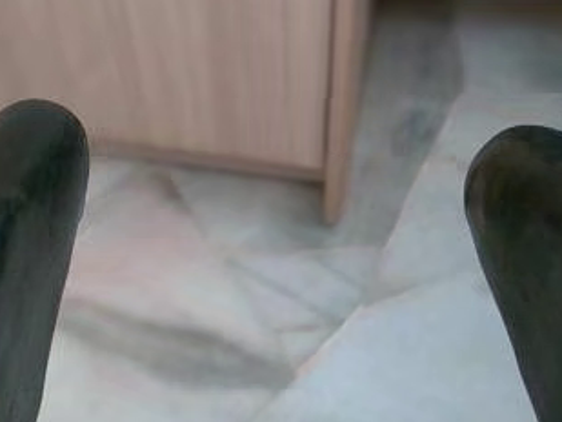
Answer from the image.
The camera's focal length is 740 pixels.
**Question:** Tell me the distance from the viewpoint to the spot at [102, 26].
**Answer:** 25.9 in.

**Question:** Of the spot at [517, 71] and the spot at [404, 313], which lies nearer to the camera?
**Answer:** The spot at [404, 313].

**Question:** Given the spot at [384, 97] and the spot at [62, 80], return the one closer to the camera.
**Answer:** The spot at [62, 80].

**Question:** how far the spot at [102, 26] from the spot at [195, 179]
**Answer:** 10.2 in.

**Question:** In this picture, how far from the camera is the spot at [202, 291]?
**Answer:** 30.6 in.

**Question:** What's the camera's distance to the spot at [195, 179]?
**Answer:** 34.3 in.

